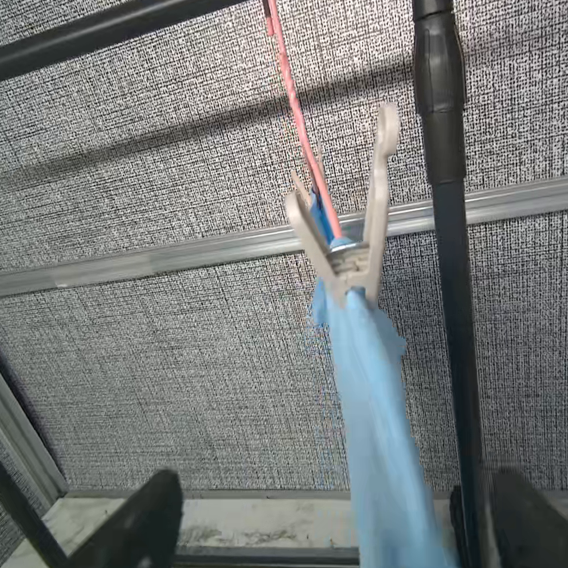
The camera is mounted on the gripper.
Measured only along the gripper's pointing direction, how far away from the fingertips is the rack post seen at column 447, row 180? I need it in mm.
194 millimeters along the approach axis.

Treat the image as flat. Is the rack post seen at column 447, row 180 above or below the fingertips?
The rack post seen at column 447, row 180 appears above the fingertips in the image.

